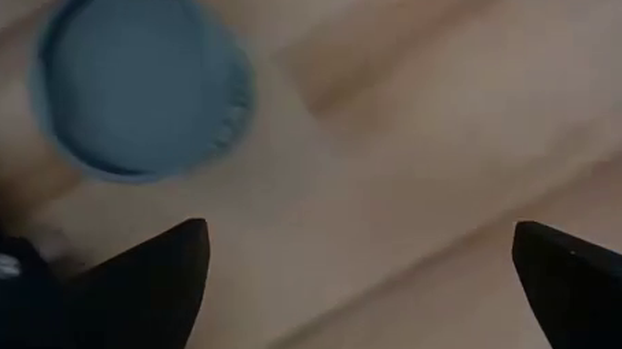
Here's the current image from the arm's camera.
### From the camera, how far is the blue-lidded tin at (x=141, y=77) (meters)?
0.139 meters

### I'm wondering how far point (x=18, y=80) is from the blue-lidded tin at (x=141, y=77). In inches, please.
2.7 inches

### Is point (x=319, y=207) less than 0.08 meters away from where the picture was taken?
no

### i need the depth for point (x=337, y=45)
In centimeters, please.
16.2 centimeters

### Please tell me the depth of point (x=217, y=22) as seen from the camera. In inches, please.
6.5 inches

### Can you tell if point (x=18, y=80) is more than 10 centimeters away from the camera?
yes

